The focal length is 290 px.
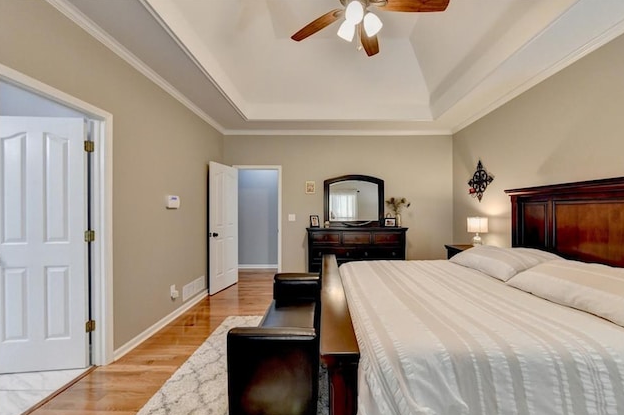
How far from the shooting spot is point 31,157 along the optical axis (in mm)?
2210

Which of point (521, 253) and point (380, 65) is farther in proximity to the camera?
point (380, 65)

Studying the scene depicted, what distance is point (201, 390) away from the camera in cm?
201

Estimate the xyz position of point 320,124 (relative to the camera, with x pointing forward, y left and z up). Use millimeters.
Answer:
(4703, -140, 1357)

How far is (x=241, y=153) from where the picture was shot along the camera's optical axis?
511 centimetres

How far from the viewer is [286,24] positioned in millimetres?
3381

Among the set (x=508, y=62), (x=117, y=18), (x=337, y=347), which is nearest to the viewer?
(x=337, y=347)

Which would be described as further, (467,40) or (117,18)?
(467,40)

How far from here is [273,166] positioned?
5075mm

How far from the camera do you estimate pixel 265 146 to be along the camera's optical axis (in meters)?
5.10

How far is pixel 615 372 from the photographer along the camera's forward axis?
1112mm

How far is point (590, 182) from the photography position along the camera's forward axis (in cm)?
222

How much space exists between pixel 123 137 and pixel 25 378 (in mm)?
2011

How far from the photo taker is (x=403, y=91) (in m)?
4.25

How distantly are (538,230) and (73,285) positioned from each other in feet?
13.6

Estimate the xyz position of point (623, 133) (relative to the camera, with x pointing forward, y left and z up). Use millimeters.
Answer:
(2082, -2262, 538)

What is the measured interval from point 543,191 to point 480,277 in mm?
1185

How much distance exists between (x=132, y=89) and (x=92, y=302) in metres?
1.92

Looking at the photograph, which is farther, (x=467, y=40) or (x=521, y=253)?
(x=467, y=40)

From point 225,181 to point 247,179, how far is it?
5.15ft

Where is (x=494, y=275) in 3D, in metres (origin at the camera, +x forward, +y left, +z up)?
(2.27, -1.45, -0.54)

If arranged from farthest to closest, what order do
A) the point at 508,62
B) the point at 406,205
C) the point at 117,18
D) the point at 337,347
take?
the point at 406,205 → the point at 508,62 → the point at 117,18 → the point at 337,347

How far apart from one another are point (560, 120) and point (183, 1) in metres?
3.48
